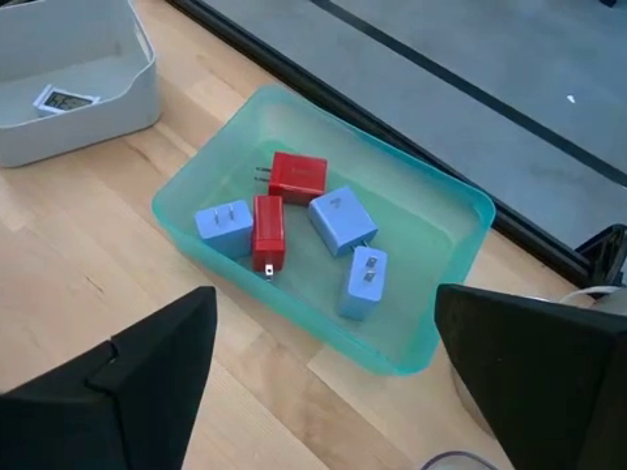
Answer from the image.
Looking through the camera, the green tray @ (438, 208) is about 43.4cm away.
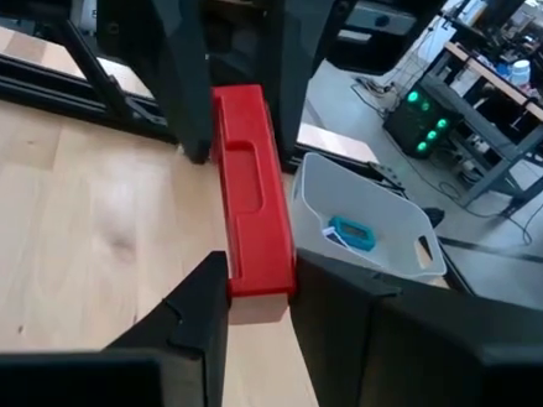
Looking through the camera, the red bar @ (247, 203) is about 10.0cm away.
